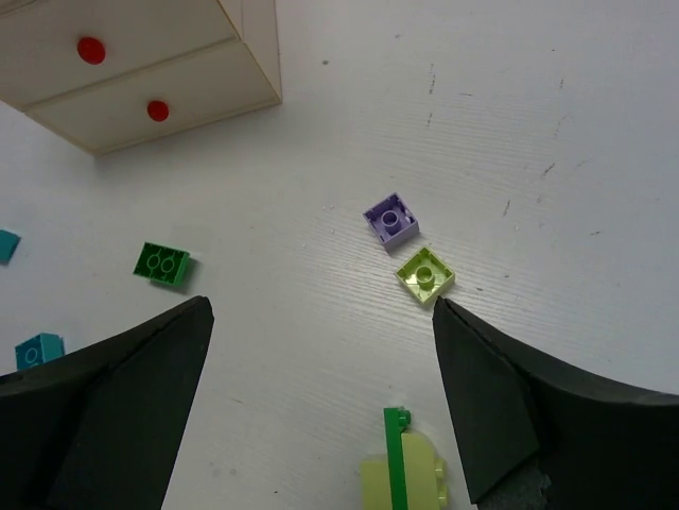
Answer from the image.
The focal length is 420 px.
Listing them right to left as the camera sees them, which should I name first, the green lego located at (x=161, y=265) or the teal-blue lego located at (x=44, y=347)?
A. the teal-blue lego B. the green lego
B
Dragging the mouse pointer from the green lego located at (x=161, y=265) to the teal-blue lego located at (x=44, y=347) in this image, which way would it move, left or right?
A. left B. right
A
